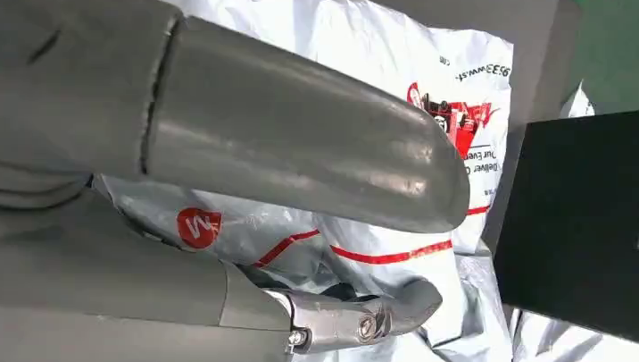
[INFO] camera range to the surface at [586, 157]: 25.1 centimetres
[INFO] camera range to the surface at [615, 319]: 20.7 centimetres
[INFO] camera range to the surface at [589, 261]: 22.8 centimetres
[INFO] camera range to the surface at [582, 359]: 27.5 centimetres
